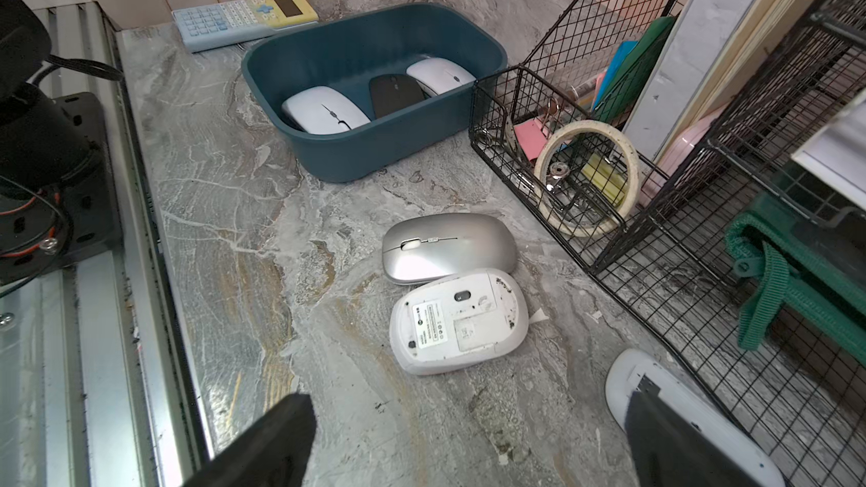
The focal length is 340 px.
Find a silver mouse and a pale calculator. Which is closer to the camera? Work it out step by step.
Silver mouse: at (436, 246), depth ≈ 27.8 cm
Pale calculator: at (227, 23), depth ≈ 44.7 cm
Compare the depths: 27.8 < 44.7
Closer: silver mouse
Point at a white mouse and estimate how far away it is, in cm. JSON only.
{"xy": [319, 109], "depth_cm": 35.6}
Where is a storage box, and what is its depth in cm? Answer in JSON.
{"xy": [340, 53], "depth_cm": 38.8}
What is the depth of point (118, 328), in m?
0.242
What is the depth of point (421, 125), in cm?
33.2
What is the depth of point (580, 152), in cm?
34.1
